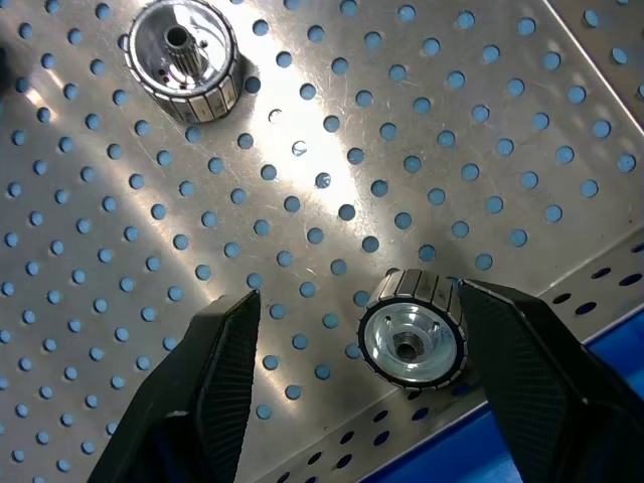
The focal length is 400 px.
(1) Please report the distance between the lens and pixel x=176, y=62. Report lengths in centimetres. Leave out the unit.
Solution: 15.5
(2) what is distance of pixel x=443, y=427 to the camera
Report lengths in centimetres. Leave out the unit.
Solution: 13.8
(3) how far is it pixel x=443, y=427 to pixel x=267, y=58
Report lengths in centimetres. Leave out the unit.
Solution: 16.2
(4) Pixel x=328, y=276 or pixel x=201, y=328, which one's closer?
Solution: pixel x=201, y=328
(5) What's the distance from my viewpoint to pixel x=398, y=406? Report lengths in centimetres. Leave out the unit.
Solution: 16.9
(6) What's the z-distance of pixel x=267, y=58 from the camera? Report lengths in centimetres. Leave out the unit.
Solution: 17.1
